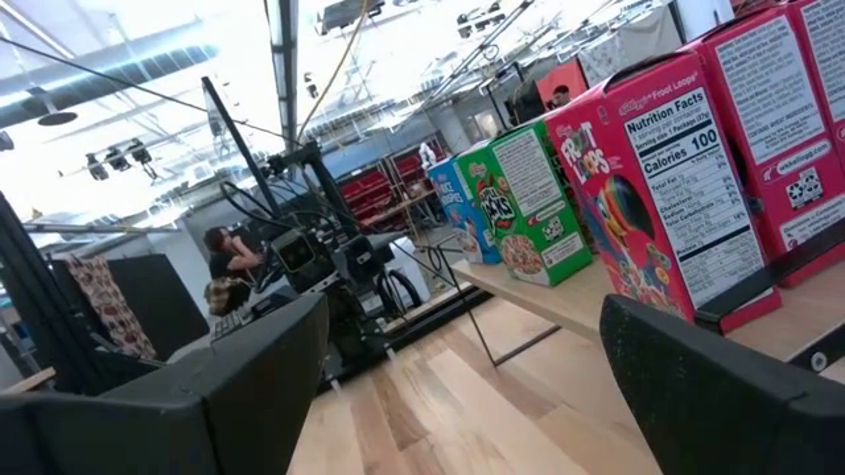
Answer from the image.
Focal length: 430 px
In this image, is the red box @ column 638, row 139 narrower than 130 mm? yep
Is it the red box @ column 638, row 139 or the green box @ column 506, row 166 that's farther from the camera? the green box
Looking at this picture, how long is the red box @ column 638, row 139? 106 mm
